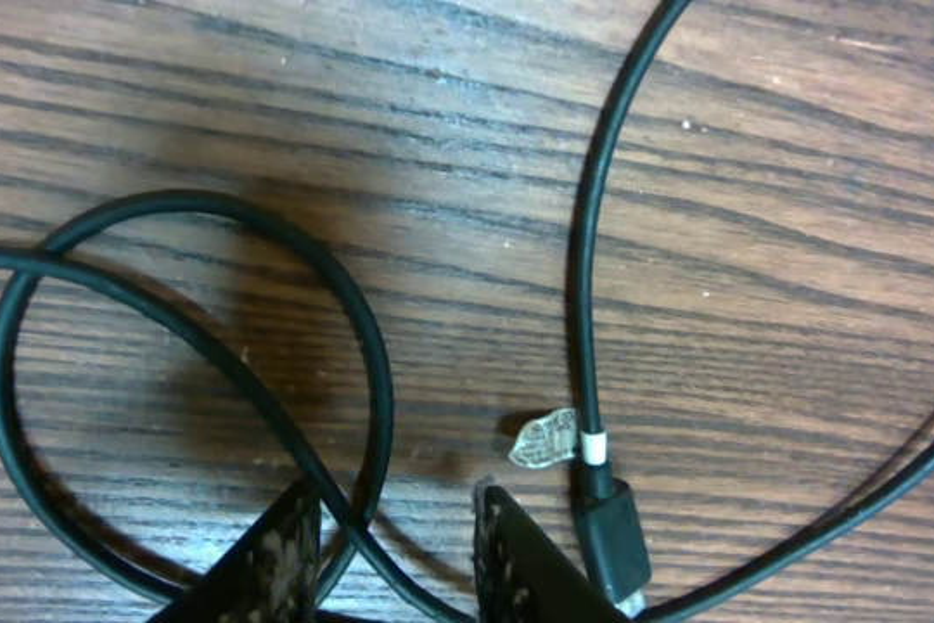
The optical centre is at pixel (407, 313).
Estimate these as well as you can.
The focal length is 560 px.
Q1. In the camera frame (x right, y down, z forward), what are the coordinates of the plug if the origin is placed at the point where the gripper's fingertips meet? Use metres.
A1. [0.038, 0.004, 0.009]

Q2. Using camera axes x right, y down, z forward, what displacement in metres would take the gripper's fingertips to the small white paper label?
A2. [0.026, -0.009, 0.008]

